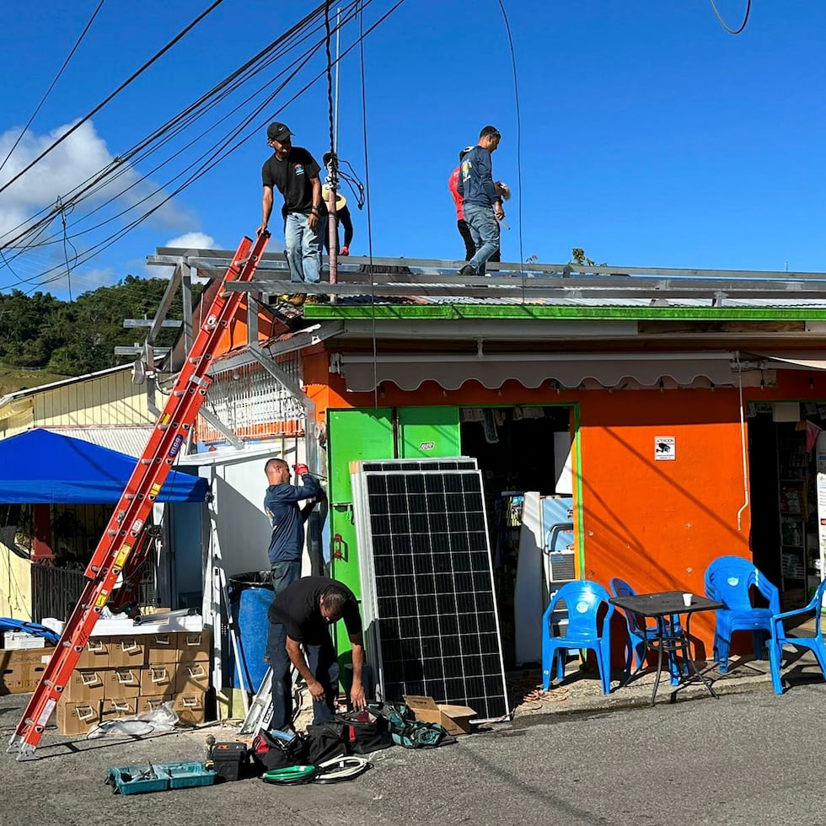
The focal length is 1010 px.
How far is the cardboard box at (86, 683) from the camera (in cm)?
848.4
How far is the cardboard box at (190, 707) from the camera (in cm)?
886.7
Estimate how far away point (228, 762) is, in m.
6.840
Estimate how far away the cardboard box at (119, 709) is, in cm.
860.2
